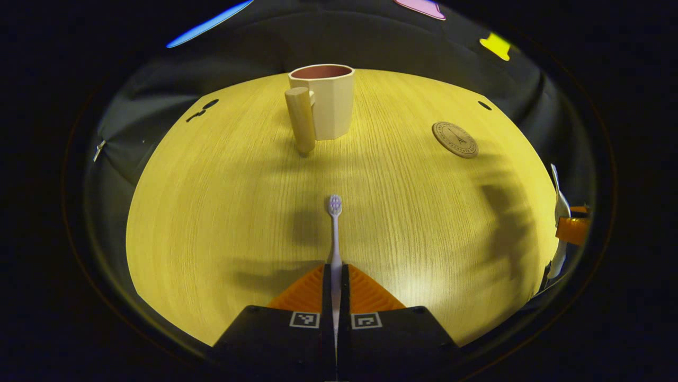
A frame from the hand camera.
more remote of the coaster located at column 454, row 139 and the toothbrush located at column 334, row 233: The coaster.
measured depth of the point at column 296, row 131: 158 mm.
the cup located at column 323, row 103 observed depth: 158 mm.
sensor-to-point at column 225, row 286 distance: 124 mm.
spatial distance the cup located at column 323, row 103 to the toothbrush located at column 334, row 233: 152 mm.
